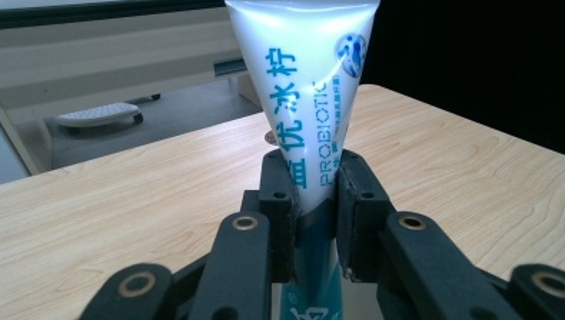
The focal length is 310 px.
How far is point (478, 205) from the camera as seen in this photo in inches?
11.54

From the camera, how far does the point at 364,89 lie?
54.6cm

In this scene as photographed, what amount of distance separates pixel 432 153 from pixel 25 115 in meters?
1.323

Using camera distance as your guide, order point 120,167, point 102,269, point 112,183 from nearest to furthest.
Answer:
point 102,269, point 112,183, point 120,167

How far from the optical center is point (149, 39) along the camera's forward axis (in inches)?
45.72

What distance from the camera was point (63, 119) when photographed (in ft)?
5.107

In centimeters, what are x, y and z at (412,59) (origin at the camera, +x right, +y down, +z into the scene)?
(37.3, -28.9, 88.7)

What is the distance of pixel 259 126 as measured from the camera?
1.444 ft

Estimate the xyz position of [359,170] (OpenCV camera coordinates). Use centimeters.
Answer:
(2.3, 0.3, 9.1)

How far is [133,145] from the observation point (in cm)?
151.3

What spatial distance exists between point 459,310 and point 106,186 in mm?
359

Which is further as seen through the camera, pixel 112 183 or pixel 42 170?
pixel 42 170

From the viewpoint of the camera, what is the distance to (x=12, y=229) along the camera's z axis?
0.282 metres

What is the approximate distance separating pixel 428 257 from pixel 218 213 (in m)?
0.251

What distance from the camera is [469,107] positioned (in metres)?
0.796

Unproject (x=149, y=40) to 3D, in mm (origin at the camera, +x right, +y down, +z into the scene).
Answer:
(-505, -454, 1165)

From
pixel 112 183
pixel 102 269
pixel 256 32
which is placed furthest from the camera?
pixel 112 183

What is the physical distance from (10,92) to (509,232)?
54.75 inches

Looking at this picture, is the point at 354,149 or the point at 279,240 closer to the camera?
the point at 279,240

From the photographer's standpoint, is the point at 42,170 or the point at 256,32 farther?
the point at 42,170

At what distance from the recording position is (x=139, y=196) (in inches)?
12.45

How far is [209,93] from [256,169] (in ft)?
5.904

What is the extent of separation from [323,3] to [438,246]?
0.060m
